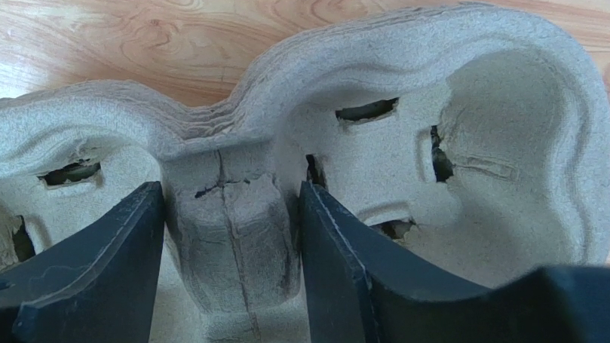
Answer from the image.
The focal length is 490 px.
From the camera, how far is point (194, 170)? 133 millimeters
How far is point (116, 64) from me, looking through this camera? 197 millimeters
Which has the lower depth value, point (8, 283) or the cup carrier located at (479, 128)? Point (8, 283)
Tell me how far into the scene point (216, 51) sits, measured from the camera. 204 millimeters
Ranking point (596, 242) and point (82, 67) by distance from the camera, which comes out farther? Point (82, 67)
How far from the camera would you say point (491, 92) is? 167 millimeters
